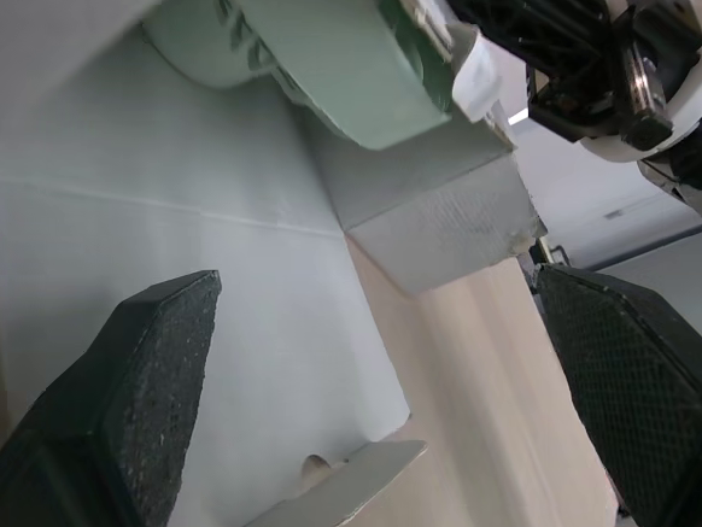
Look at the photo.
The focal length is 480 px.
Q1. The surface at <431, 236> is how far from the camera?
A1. Around 27.2 centimeters.

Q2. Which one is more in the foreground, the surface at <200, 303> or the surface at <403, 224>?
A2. The surface at <200, 303>.

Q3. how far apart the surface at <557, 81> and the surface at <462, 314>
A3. Around 21.9 centimeters.

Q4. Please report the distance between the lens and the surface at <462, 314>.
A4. Around 38.3 centimeters.

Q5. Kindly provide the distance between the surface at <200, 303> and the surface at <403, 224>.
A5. Around 18.6 centimeters.

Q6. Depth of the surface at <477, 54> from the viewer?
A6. Around 12.6 centimeters.

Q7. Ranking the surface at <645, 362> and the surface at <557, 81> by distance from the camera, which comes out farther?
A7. The surface at <557, 81>.

